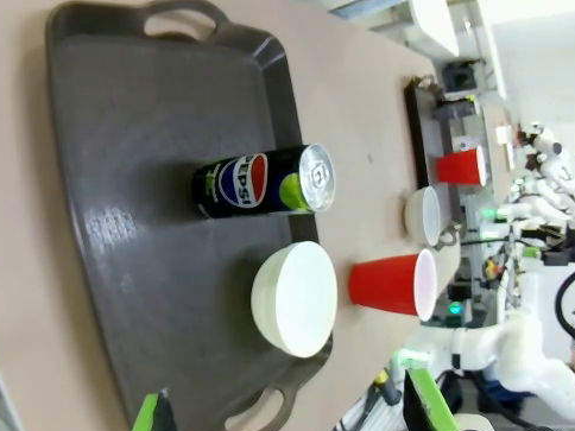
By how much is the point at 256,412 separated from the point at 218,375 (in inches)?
3.12

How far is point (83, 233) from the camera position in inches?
10.98

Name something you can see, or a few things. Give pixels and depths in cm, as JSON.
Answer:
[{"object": "bowl", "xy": [295, 297], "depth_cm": 39.7}, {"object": "can", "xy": [258, 183], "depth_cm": 31.5}]

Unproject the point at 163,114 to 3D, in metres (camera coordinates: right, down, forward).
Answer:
(-0.104, -0.085, 0.345)

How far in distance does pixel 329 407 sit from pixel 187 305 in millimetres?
308

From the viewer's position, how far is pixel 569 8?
2.924 metres

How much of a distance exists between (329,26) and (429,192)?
37.4cm

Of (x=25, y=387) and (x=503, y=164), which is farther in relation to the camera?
(x=503, y=164)

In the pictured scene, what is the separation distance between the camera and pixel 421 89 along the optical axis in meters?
0.940

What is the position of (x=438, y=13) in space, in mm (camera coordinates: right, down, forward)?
(544, -719, 1360)

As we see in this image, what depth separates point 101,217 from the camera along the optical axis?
291mm

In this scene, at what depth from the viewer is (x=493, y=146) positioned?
2.210 m

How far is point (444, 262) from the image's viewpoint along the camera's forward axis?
105.2 centimetres

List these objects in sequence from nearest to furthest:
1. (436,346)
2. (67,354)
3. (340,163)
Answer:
(67,354) → (340,163) → (436,346)

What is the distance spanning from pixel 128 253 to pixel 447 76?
209.85 inches

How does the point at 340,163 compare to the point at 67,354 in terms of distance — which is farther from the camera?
the point at 340,163

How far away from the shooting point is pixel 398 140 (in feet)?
2.718

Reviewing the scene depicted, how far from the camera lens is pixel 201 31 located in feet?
1.272
